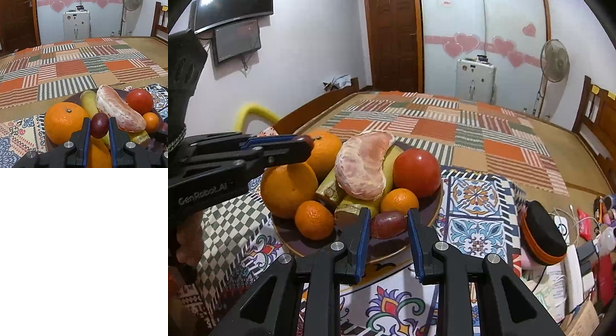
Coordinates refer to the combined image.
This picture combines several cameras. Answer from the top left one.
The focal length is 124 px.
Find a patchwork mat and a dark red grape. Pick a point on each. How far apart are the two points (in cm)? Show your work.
Patchwork mat: pixel (70, 68), depth ~ 72.3 cm
Dark red grape: pixel (99, 125), depth ~ 11.0 cm
Gap in the image plane ~ 24.0 cm
Depth gap = 72.3 - 11.0 = 61.3 cm
Distance = sqrt(gap in the image plane**2 + depth gap**2) = sqrt(24.0**2 + 61.3**2) = 65.8 cm
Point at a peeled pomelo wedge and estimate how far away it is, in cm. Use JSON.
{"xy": [119, 111], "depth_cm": 15.2}
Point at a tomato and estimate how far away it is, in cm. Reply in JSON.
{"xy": [139, 101], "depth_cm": 19.3}
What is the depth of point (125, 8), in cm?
144.5
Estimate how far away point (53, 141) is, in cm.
15.0
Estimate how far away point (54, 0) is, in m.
1.418
